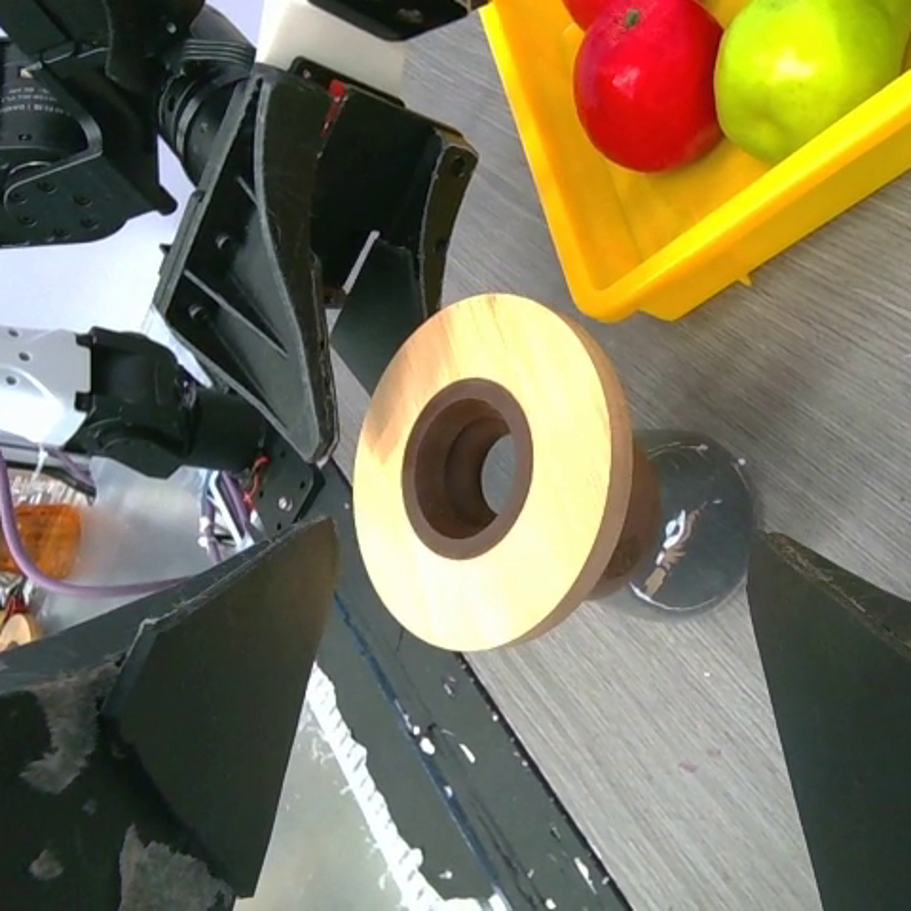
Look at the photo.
Are you pointing at the dripper @ [581, 456] closely enough that the miss is under 0.9 inches? Answer yes or no.
Answer: no
Would moving the gripper 3 inches in its pointing direction leave it still before the dripper @ [581, 456]? Answer yes or no.
Answer: no
